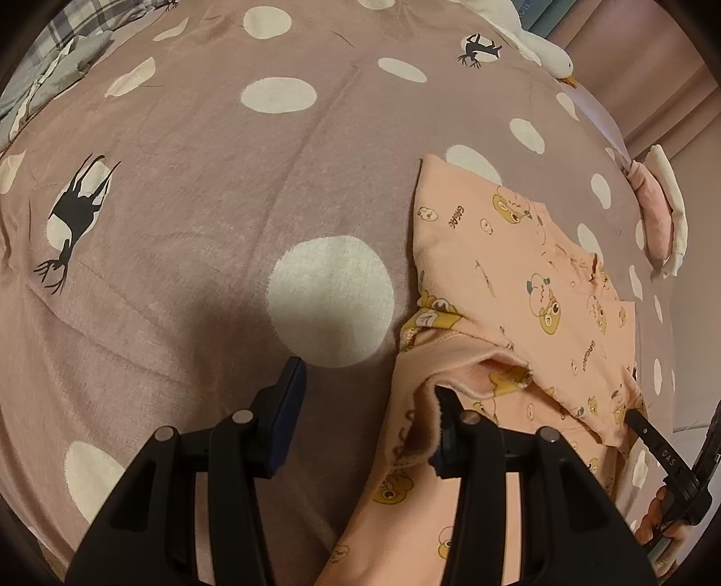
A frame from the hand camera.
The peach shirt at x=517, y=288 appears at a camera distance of 18.0 centimeters.
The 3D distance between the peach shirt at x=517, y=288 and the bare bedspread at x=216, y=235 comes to 20.1 centimeters.
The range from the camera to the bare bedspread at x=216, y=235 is 13.3 centimeters.
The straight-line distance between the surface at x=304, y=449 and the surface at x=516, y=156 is 36.3 centimeters.
